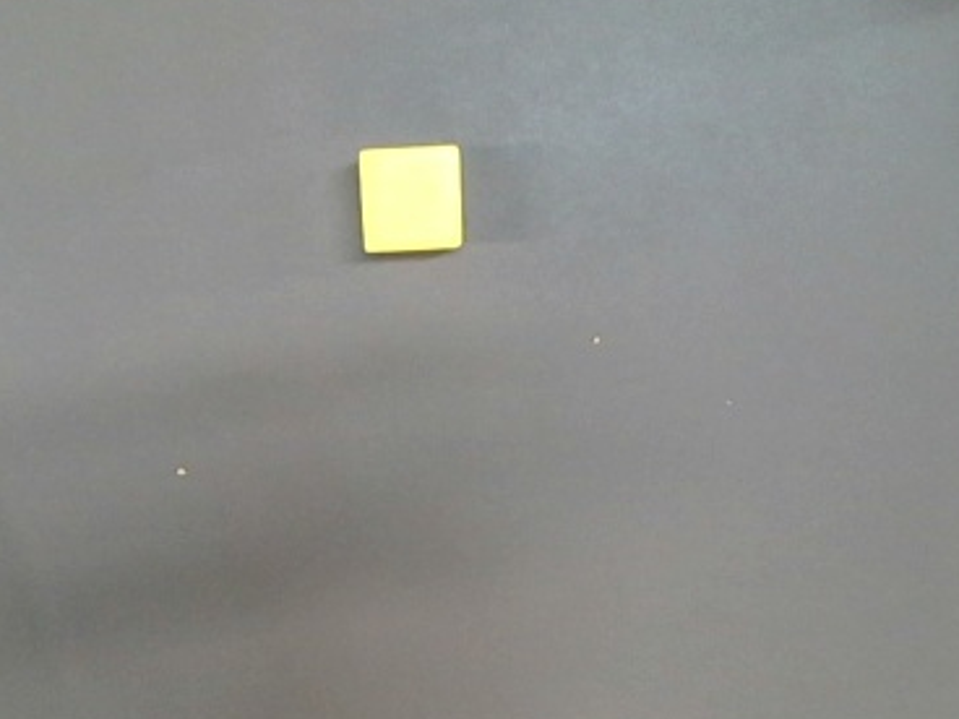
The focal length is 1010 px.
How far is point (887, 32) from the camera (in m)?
0.510
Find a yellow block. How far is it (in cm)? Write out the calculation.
Position in the image: (413, 199)
Endpoints: (358, 203), (465, 196)
Span in pixels = √((465 − 358)² + (203 − 196)²) = 107 px
Physical span ≈ 5.2 cm
Depth = focal length × physical span ÷ span in pixels = 1010 × 5.2 ÷ 107 = 49.1 cm
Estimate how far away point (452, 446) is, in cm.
57.2
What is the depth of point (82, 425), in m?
0.578
